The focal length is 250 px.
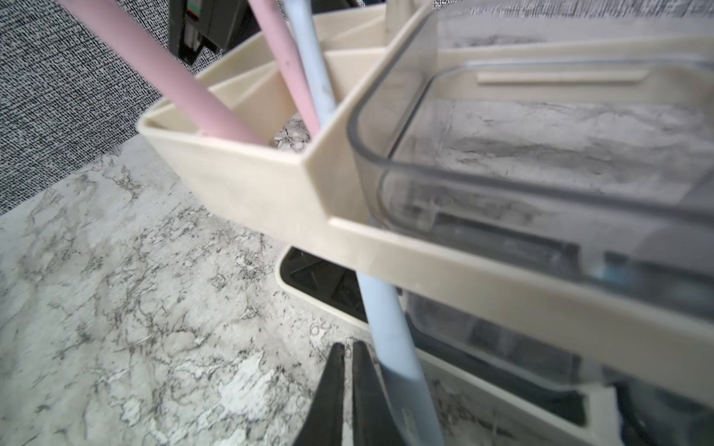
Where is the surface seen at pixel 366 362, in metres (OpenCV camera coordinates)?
(0.006, 0.044, 0.080)

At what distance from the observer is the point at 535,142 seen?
0.621 ft

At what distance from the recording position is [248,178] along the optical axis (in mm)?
62

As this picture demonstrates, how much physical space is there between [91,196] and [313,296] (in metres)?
0.35

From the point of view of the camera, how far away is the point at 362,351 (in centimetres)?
8.7

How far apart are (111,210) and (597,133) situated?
1.491 feet

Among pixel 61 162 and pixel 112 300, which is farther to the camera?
pixel 61 162

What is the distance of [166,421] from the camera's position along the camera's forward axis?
12.9 cm

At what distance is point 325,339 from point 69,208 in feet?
1.21

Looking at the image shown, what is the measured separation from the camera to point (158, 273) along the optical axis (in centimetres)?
19.6

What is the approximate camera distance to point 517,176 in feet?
0.57

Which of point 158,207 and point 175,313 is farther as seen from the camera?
point 158,207

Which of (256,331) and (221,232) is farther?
(221,232)

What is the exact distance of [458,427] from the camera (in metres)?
0.10

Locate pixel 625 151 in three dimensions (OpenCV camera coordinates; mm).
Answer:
(184, -41, 165)

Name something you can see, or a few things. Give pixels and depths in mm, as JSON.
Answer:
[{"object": "toothbrush holder", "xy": [270, 184], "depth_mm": 59}]

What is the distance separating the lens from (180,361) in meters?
0.15

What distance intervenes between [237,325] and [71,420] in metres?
0.10
